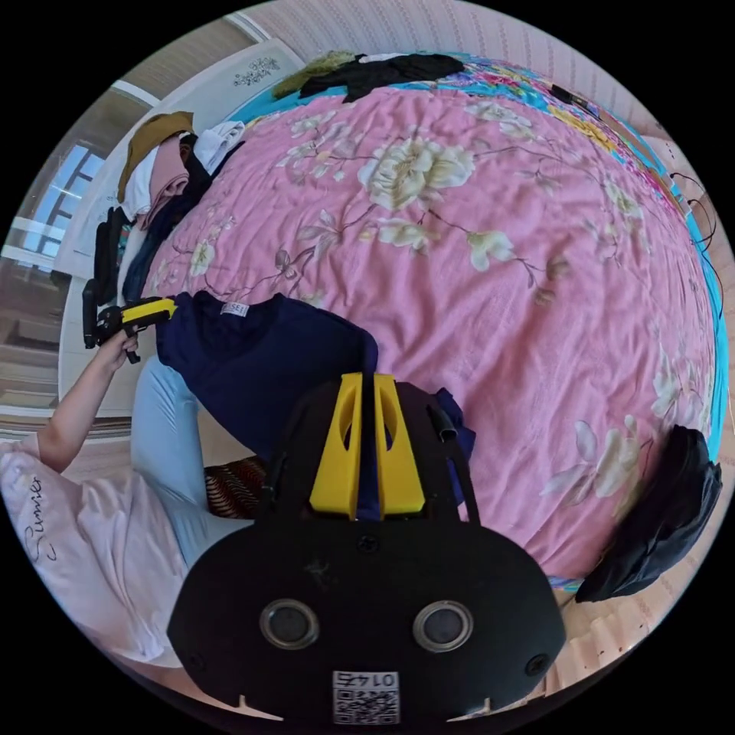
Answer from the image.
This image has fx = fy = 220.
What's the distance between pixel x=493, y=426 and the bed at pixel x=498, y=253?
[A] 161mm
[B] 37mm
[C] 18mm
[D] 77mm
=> [A]
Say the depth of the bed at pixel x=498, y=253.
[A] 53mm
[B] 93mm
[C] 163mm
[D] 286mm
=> [C]
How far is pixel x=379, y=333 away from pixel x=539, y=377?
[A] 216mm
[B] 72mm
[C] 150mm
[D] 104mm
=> [C]
